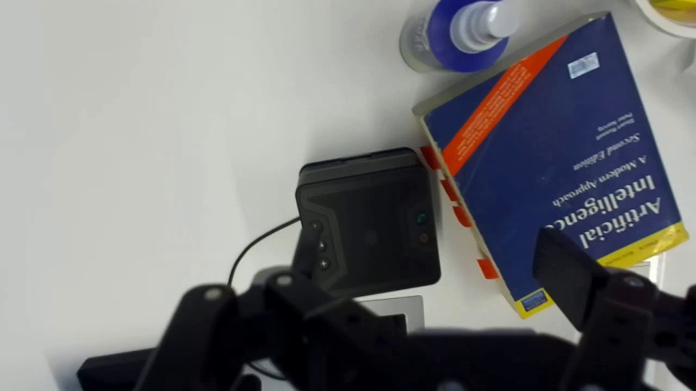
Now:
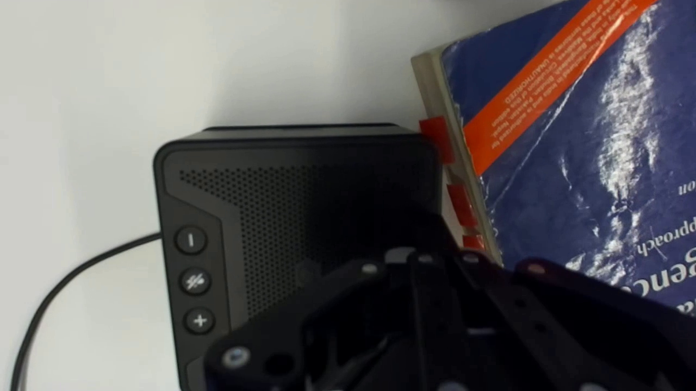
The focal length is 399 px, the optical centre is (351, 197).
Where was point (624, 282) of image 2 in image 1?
[548, 222]
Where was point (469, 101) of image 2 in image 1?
[443, 138]
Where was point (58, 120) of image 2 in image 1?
[231, 172]
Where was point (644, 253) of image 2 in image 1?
[558, 205]
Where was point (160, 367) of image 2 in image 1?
hidden
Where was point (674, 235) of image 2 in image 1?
[575, 193]
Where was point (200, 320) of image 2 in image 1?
[323, 263]
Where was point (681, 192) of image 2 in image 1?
[575, 168]
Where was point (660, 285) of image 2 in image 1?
[571, 222]
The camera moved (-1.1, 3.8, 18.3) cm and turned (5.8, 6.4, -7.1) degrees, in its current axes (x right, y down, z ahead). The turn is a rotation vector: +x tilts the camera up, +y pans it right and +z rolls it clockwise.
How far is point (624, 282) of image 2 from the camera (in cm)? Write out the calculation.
In image 1: (548, 222)
Lens distortion: small
Without the rotation = (548, 222) rotated by (-5.8, -6.4, 7.1) degrees = (491, 282)
Shift in x = 491 - 624 = -133 px
Pixels from centre = 491 - 351 = 140 px
Depth = (focal length · move right - pixels from centre · move ahead) / shift = (399 · (-1.1) - 140 · 18.3) / (-133) = (-438.9 - 2562) / (-133) = -3000.9 / (-133) = 22.6 cm
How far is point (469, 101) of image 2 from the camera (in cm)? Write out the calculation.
In image 1: (443, 138)
Lens distortion: small
Without the rotation = (443, 138) rotated by (-5.8, -6.4, 7.1) degrees = (400, 188)
Shift in y = 188 - 101 = 87 px
Pixels from centre = 188 - 197 = -9 px
Depth = (focal length · move down - pixels from centre · move ahead) / shift = (399 · 3.8 - (-9) · 18.3) / 87 = (1516.2 - (-164.7)) / 87 = 1680.9 / 87 = 19.3 cm
